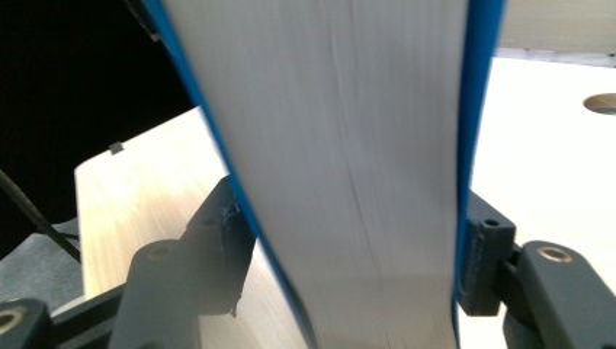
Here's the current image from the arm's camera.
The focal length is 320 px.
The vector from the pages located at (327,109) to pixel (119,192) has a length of 45.8 centimetres.
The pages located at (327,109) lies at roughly 5.5 centimetres from the camera.
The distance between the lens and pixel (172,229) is 33.9 centimetres.
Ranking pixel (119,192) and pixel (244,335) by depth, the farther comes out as pixel (119,192).
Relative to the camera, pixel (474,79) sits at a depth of 5.2 centimetres.
